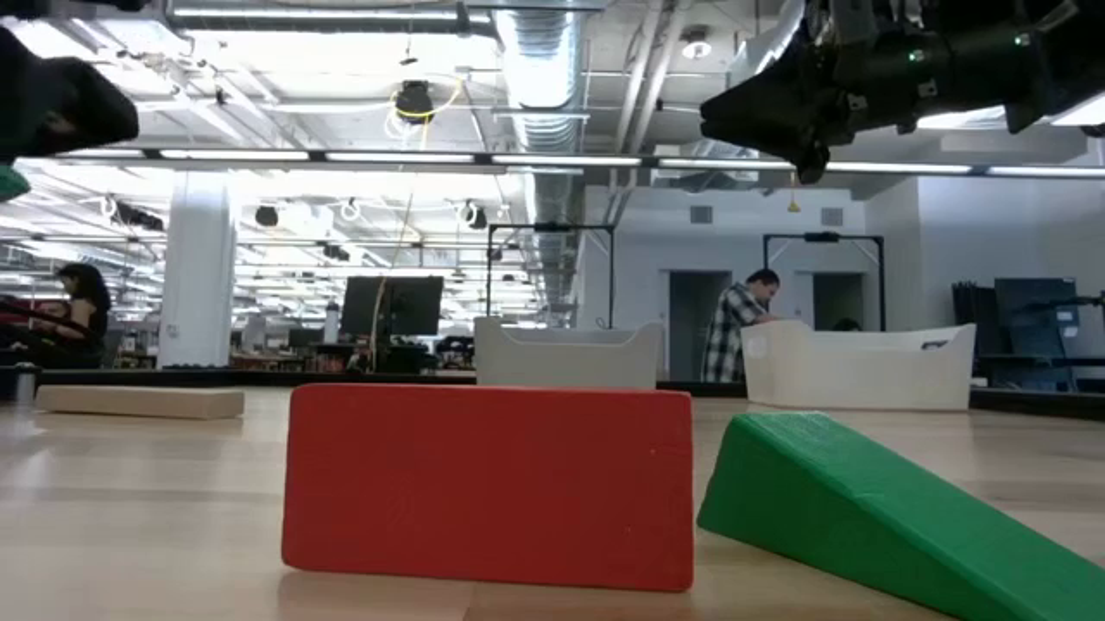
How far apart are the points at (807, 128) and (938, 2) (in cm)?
10.9
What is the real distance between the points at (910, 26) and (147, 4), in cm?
44.0
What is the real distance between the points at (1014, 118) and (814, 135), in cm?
12.3
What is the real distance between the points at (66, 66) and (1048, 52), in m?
0.569
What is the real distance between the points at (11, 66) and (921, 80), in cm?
47.9
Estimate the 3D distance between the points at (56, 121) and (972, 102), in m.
0.536
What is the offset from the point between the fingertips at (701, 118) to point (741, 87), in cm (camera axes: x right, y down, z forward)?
2.0, -1.1, -3.0
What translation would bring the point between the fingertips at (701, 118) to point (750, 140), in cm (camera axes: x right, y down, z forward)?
3.8, 1.6, 0.3
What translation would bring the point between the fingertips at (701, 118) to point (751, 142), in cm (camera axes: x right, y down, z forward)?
3.9, 1.7, 0.3
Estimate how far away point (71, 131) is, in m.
0.292
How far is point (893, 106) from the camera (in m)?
0.375
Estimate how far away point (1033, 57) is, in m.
0.349
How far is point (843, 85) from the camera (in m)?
0.338
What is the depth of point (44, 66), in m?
0.237
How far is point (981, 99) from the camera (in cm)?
36.9
